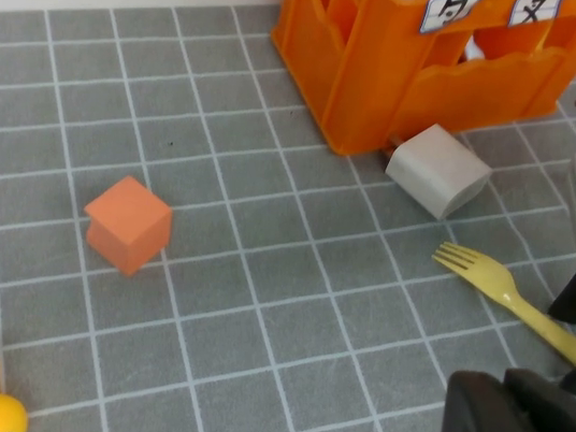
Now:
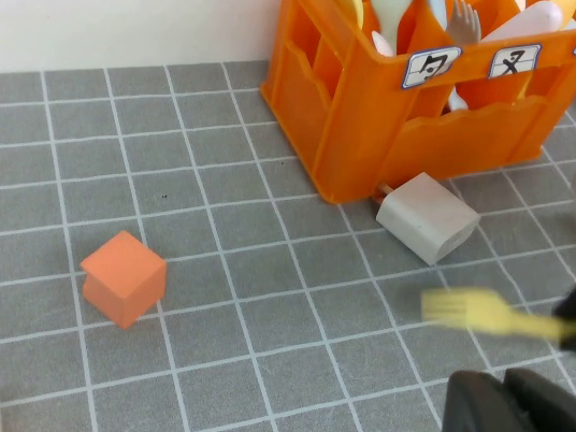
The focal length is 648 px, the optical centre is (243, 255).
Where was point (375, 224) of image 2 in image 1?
[384, 177]
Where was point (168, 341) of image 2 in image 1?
[172, 289]
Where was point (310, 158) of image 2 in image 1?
[320, 107]
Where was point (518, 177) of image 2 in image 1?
[532, 133]
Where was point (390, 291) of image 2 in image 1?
[397, 245]
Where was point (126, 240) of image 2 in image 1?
[131, 186]
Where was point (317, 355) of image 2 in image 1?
[322, 307]
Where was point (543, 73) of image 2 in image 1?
[563, 23]
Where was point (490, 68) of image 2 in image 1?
[510, 15]
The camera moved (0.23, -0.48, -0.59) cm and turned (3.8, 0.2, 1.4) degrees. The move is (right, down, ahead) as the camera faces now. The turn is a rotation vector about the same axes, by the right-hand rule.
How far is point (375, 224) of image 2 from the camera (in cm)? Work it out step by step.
Same point in image 1: (384, 177)
Lens distortion: small
With the camera's turn undone = (384, 177) rotated by (-3.8, -0.2, -1.4) degrees = (379, 217)
Shift in y = 217 − 224 = -7 px, too small to triangulate
Depth ≈ 48.1 cm
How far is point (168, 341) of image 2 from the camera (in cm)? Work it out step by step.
Same point in image 1: (172, 289)
Lens distortion: small
With the camera's turn undone = (172, 289) rotated by (-3.8, -0.2, -1.4) degrees = (171, 334)
Shift in y = 334 − 341 = -7 px, too small to triangulate
Depth ≈ 40.0 cm
